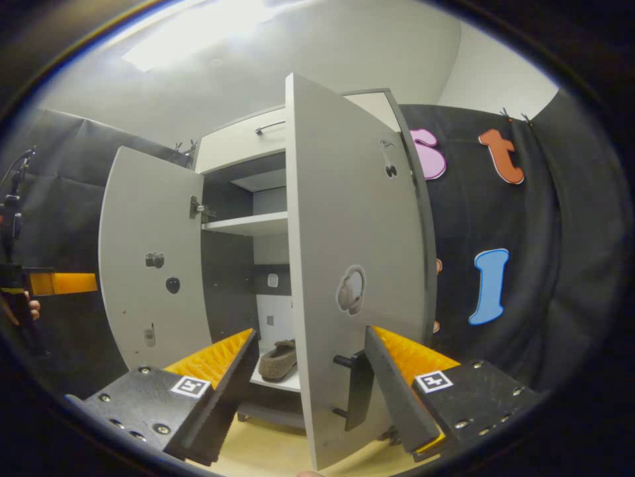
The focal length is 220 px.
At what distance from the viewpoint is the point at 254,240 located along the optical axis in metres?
0.733

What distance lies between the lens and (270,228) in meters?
0.555

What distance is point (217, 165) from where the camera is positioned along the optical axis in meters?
0.445

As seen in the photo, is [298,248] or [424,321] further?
[424,321]

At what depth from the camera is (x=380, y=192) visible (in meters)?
0.248

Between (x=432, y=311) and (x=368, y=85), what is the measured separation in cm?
199.3

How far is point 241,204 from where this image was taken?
653mm

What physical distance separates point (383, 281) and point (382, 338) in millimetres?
109

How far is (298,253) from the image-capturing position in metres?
0.155

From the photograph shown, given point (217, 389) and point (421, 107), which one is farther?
point (421, 107)

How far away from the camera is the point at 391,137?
0.313 m

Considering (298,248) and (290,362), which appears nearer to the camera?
(298,248)

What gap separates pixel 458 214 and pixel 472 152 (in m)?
0.273

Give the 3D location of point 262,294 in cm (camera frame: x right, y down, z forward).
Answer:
(-19.4, 22.4, 71.0)

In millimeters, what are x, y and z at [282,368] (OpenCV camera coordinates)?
(-85, 368, 439)

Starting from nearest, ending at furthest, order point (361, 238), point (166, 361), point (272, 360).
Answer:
point (361, 238)
point (166, 361)
point (272, 360)

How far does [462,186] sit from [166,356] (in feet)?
3.111

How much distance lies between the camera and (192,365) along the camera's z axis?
0.081 metres

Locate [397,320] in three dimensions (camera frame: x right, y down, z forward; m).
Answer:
(0.108, 0.123, 0.249)

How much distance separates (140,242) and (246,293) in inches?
16.49

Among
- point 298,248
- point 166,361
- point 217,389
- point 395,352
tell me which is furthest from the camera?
point 166,361

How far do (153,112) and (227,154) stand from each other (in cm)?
110.8

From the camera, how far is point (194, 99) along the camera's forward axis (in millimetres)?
1030
